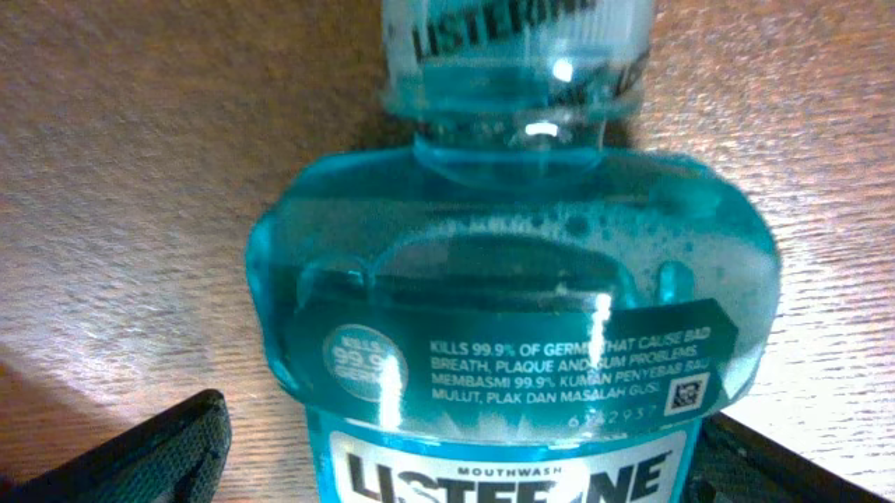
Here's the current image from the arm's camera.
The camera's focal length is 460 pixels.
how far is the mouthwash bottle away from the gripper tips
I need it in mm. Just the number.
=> 54
